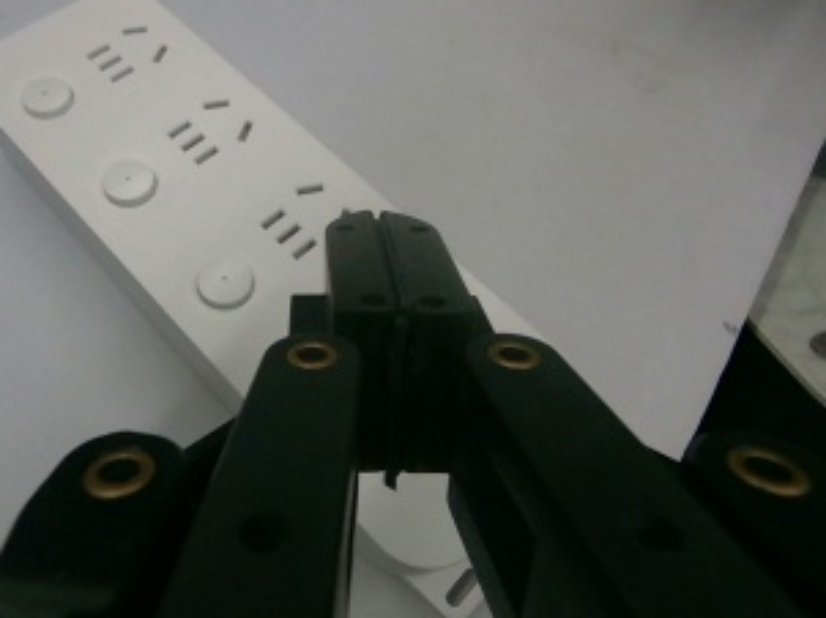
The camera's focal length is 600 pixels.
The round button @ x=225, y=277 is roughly 1.4 cm across.
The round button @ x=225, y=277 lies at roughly 15.5 cm from the camera.
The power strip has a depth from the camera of 16.8 cm.
